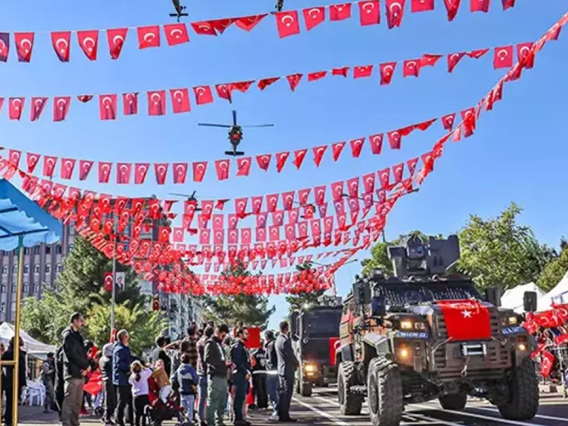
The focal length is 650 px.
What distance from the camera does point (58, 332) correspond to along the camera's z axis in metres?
56.8

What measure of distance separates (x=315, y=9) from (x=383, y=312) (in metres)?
5.23

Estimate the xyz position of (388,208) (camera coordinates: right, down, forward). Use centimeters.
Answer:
(340, -14, 2132)

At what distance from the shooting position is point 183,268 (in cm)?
3405

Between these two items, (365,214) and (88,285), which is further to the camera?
(88,285)

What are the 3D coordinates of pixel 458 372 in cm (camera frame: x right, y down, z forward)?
(281, 257, 1060)

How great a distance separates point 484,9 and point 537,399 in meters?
6.41

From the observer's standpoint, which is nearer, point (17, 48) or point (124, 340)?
point (17, 48)

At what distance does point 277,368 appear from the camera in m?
13.8

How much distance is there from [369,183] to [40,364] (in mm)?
38063

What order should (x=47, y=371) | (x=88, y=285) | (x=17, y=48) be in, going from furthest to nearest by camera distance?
(x=88, y=285) → (x=47, y=371) → (x=17, y=48)

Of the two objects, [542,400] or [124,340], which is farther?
[542,400]

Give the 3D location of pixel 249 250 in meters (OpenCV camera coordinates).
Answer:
(-1.44, 1.57, 27.12)

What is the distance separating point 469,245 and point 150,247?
25.3 metres

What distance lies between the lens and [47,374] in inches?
781

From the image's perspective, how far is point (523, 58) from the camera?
10.8m

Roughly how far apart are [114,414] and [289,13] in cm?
994

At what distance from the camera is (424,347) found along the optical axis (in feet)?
34.8

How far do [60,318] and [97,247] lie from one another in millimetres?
32036

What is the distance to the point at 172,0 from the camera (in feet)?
31.7

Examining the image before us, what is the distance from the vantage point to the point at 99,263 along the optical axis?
183 ft

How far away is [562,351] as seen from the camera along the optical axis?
2115 centimetres

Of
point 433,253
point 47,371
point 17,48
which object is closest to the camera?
point 17,48
